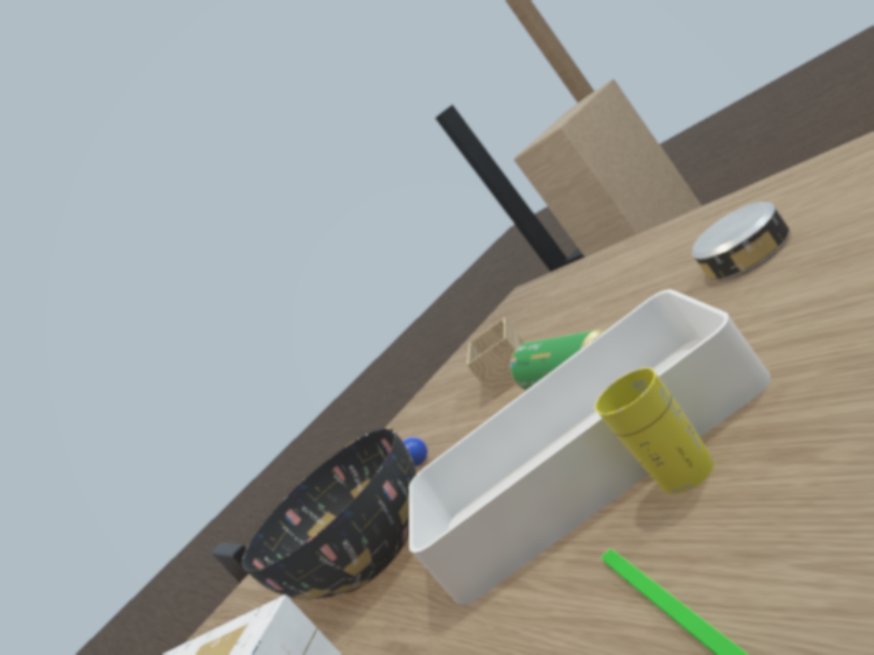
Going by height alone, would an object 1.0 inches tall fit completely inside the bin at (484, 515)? yes
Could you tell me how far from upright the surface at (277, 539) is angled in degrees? 11
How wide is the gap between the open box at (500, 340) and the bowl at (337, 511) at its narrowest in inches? 5.7
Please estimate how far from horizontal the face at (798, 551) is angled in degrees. 0
